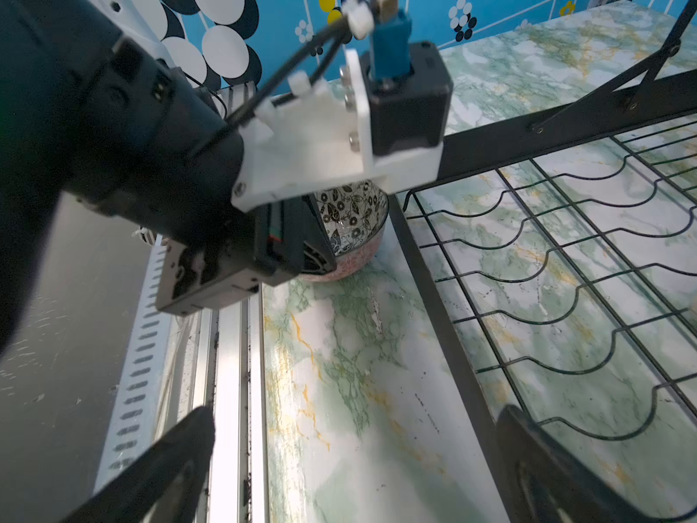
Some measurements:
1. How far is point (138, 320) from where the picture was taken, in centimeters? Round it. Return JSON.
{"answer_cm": 29}
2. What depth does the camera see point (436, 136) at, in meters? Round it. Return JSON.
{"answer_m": 0.12}
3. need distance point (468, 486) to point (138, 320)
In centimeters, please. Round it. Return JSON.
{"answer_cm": 31}
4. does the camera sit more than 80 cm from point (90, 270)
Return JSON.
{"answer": false}
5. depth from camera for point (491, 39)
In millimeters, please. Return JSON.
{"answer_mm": 525}
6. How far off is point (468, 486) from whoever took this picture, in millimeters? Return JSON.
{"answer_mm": 189}
